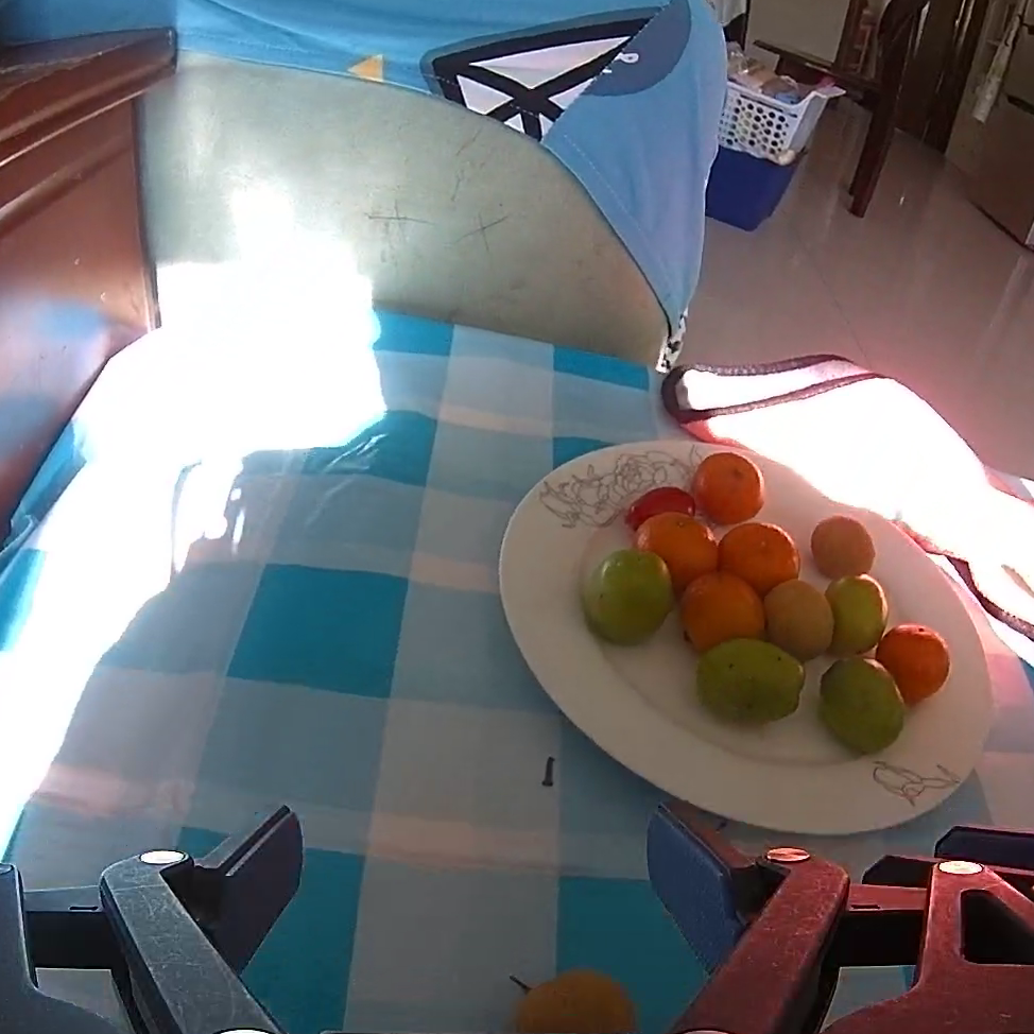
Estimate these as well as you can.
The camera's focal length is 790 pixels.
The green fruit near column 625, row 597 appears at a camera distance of 27 centimeters.
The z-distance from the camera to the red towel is 38 centimeters.
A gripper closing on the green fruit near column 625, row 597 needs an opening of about 3 centimeters.
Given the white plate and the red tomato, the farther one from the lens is the red tomato.
